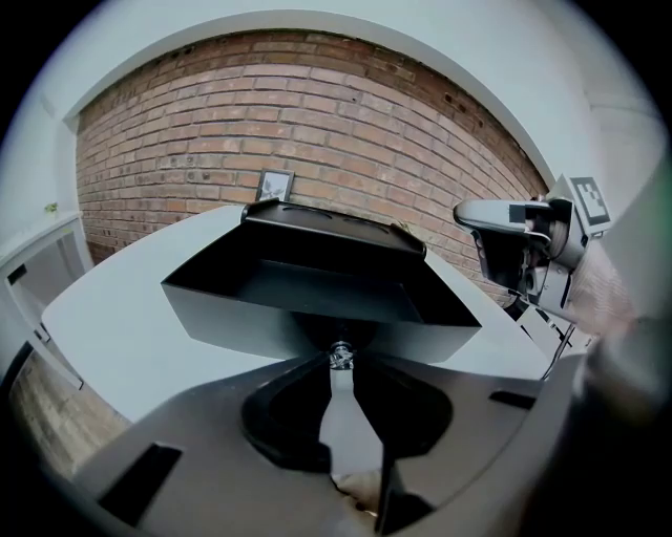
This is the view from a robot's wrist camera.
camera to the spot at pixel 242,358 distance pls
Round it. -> 11 centimeters
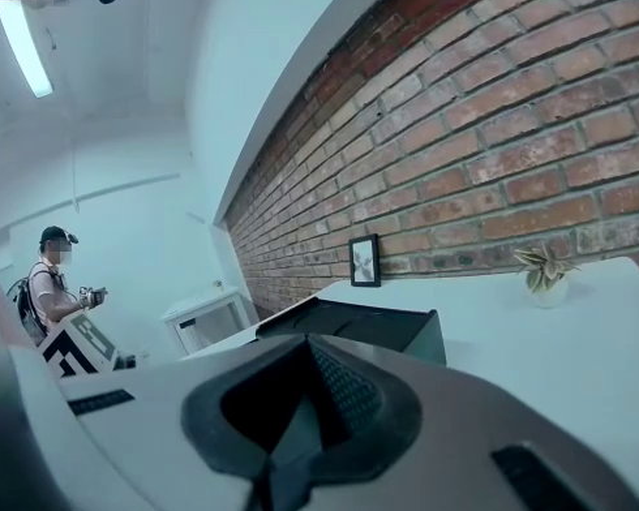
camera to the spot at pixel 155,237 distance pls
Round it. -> 170 centimeters
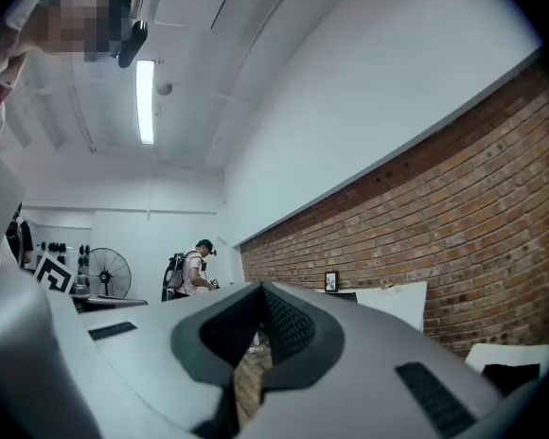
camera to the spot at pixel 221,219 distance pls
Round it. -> 265 centimeters
